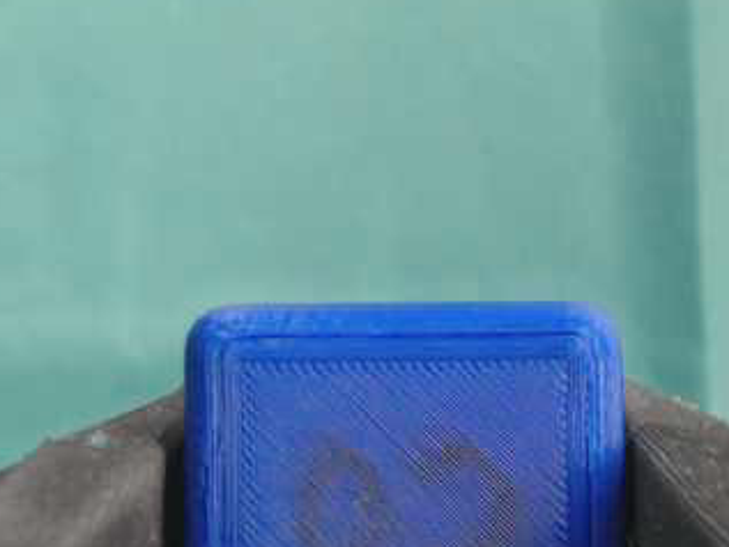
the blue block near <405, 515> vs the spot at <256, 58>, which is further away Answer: In terms of distance to the camera, between the blue block near <405, 515> and the spot at <256, 58> the larger belongs to the spot at <256, 58>.
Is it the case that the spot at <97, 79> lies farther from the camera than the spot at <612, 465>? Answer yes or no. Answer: Yes
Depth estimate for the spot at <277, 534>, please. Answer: Seen from the camera, the spot at <277, 534> lies at a depth of 5.5in.
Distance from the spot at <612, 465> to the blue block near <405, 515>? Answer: The Euclidean distance from the blue block near <405, 515> to the spot at <612, 465> measures 0.8in.
